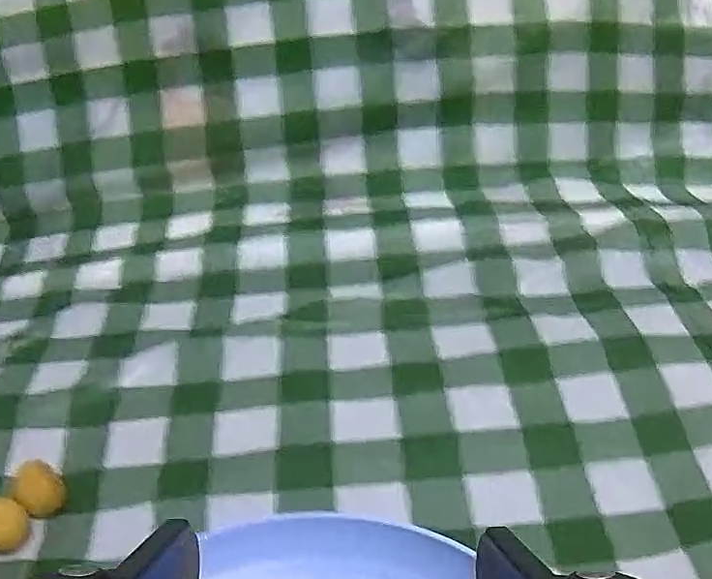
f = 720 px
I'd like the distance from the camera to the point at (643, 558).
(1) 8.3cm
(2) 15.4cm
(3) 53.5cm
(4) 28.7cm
(4)
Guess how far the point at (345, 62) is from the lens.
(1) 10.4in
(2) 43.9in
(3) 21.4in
(3)
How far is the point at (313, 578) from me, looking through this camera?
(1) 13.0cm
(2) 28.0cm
(2)
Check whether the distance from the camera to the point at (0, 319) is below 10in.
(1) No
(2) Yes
(1)
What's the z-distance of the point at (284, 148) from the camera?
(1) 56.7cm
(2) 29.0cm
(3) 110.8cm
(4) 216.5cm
(1)
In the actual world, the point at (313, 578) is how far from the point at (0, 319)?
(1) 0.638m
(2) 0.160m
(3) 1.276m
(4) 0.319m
(4)
